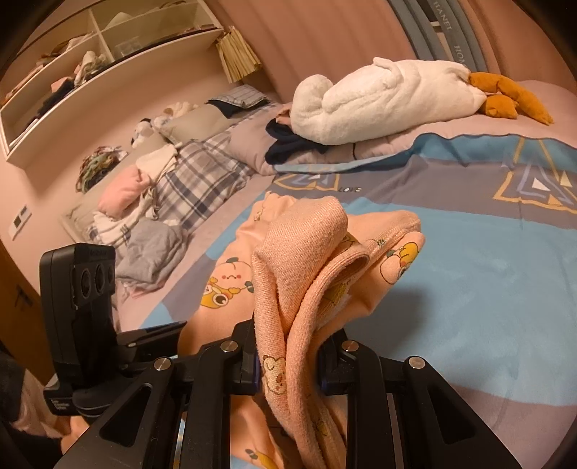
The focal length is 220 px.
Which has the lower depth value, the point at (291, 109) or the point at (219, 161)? the point at (291, 109)
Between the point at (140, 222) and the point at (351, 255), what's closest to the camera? the point at (351, 255)
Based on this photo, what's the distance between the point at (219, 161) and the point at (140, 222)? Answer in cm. approx. 42.9 centimetres
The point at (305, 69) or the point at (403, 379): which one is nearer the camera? the point at (403, 379)
